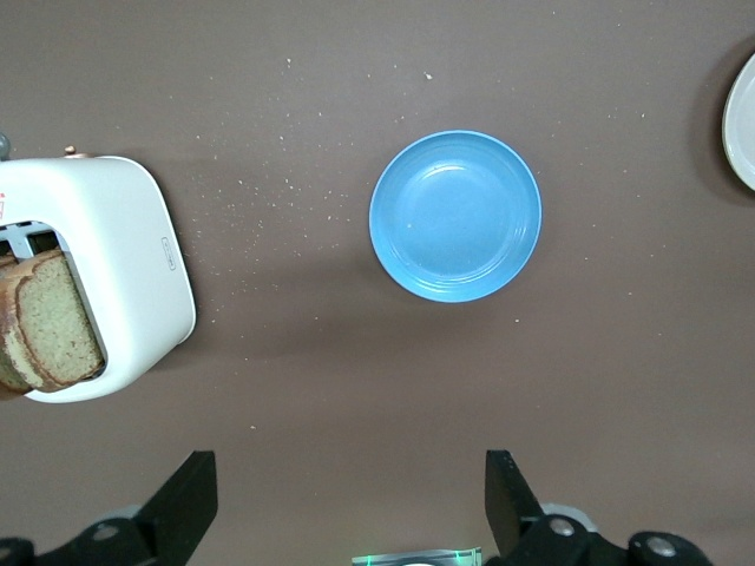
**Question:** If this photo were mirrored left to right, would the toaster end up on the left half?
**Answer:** no

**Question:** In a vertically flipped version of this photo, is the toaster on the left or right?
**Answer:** left

